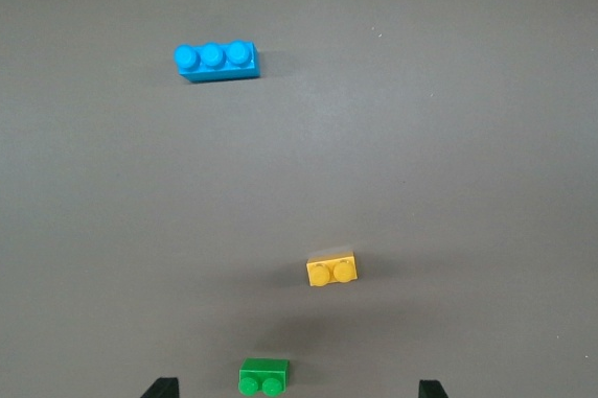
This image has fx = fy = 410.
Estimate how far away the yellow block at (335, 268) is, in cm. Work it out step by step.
Actual span ~ 6.1 cm
Edge pixels: (308, 273), (356, 265)
Span in the image = sqrt((356 - 308)**2 + (273 - 265)**2) = 49 px
Depth = focal length * actual span / span in the image = 410 * 6.1 / 49 = 51.0 cm
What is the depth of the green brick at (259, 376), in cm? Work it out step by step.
Actual span ~ 6.4 cm
Edge pixels: (240, 376), (287, 378)
Span in the image = sqrt((287 - 240)**2 + (378 - 376)**2) = 47 px
Depth = focal length * actual span / span in the image = 410 * 6.4 / 47 = 55.8 cm
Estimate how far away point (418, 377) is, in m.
0.587
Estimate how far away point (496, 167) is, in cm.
54.2
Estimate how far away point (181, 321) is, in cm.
57.7
